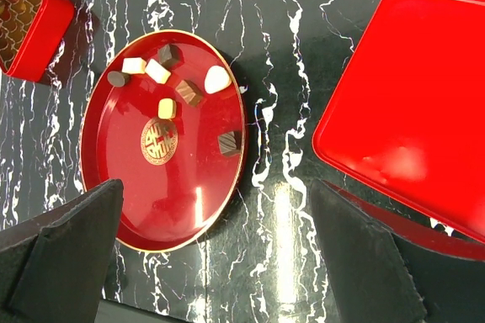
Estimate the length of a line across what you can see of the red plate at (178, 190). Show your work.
True span ≈ 29.5 cm
Opposite edges: (163, 31), (163, 250)
Span in pixels = 250 − 31 = 219 px
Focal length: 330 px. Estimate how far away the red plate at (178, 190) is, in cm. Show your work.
Depth = focal length × true span ÷ span in pixels = 330 × 29.5 ÷ 219 = 44.5 cm
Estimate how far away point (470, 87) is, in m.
0.279
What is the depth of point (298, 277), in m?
0.347
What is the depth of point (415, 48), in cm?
30.4
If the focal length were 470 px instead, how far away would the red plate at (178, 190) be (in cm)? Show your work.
Depth = focal length × true span ÷ span in pixels = 470 × 29.5 ÷ 219 = 63.3 cm
